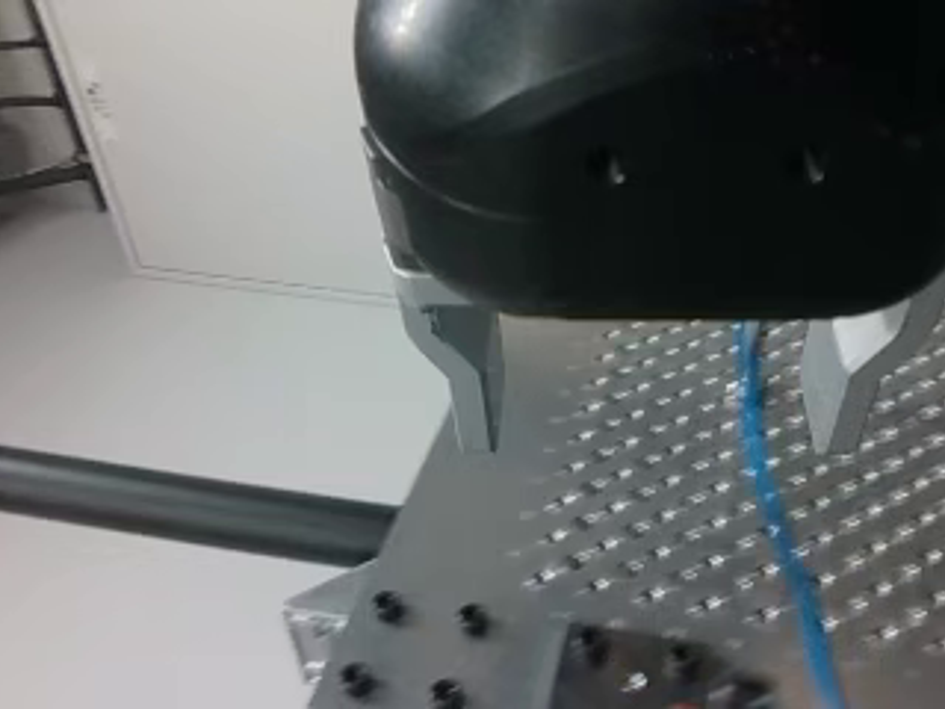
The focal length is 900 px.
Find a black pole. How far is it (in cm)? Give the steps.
Location: (258, 521)
Endpoints: (165, 536), (174, 478)
Size in pixels = √((174 − 165)² + (536 − 478)²) = 59 px
Physical size ≈ 2.6 cm
Distance from the camera = focal length × physical size / size in pixels = 900 × 2.6 / 59 = 39.7 cm
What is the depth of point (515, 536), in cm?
34.8
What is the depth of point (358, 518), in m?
0.389
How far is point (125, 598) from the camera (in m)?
1.171
